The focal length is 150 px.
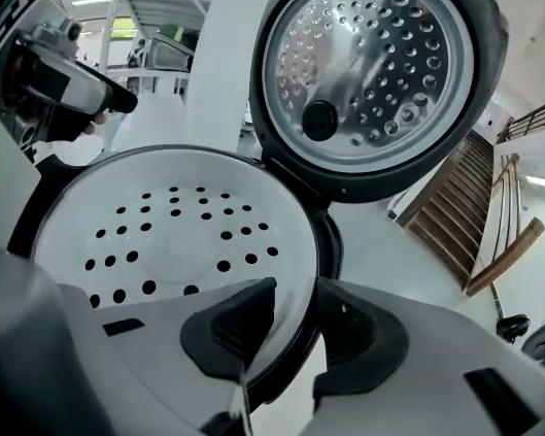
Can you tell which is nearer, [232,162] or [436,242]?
[232,162]

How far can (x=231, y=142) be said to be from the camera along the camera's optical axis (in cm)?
76.5

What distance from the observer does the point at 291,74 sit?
14.2cm

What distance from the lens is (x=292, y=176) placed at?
0.633ft

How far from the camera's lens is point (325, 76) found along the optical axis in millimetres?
117

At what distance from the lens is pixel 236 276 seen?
14.0 centimetres

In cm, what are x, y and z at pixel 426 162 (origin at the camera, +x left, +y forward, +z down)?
(-11.6, 8.0, -4.1)

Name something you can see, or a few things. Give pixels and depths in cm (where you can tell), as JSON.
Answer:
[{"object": "raised lid", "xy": [368, 65]}, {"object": "steamer tray", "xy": [163, 229], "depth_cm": 15.1}]

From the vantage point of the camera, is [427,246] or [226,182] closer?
[226,182]

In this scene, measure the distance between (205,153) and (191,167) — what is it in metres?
0.026

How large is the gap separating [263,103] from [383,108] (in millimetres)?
156

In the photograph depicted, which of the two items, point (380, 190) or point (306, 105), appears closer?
point (380, 190)

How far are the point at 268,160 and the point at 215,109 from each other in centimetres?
61.1

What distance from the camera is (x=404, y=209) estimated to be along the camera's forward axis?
4.874 feet

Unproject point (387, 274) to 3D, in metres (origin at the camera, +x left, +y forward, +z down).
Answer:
(-0.973, 1.091, 0.514)

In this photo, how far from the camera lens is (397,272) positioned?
1113mm

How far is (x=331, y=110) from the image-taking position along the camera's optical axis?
0.429 feet

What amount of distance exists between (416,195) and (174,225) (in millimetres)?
2130
